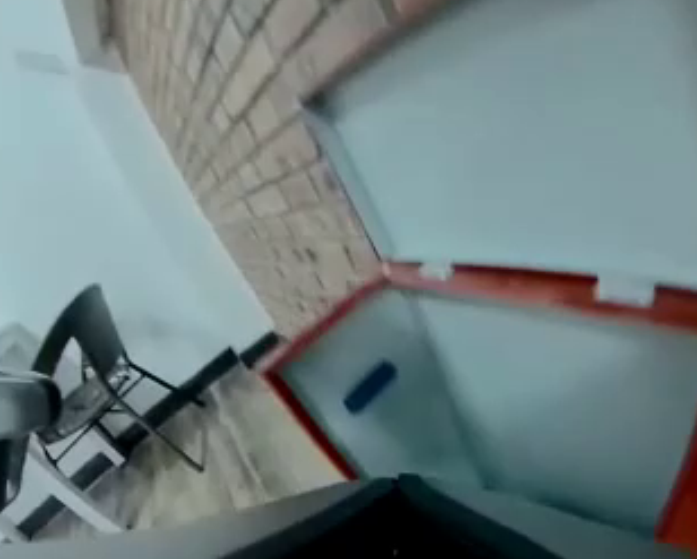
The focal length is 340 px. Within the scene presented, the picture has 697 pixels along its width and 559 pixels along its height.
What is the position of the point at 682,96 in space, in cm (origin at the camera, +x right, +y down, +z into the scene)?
(15.9, -9.7, 11.1)

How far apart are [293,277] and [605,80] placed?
0.75 meters

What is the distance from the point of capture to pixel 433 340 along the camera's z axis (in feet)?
1.29

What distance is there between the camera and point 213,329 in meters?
1.48

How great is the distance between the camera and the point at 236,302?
147.7 centimetres

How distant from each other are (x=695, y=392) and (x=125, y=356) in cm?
149.0

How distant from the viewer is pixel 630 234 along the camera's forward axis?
0.545 ft

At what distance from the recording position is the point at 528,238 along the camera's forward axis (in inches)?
9.14

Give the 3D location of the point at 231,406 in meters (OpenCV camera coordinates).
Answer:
(-0.482, 0.502, 1.311)

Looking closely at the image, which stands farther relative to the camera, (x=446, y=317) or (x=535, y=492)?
(x=535, y=492)

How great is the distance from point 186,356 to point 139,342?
0.21m

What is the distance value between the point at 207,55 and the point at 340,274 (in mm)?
439

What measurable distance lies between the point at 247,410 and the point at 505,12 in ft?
4.39

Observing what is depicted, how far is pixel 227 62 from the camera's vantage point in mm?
475

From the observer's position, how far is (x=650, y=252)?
0.521 ft

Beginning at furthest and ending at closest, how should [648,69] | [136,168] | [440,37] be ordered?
[136,168], [440,37], [648,69]

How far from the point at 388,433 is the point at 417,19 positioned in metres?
0.43

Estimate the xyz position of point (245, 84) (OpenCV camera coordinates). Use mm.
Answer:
(-156, -285, 471)

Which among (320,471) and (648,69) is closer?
(648,69)

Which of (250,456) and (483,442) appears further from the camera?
(250,456)

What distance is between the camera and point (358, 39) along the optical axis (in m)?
0.27

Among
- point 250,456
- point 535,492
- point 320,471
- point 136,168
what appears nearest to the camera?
point 535,492

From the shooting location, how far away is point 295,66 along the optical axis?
35.8cm
